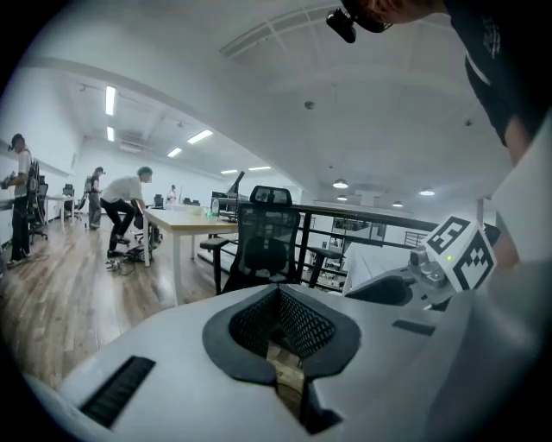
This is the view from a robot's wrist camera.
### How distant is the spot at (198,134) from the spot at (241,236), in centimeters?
365.7 centimeters

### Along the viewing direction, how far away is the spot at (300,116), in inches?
107.0 inches

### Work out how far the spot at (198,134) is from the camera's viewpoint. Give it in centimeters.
285.8 centimeters

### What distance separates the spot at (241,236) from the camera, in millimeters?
916 millimeters

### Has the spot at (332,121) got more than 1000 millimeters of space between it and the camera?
Yes

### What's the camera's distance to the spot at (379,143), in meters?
2.872 meters

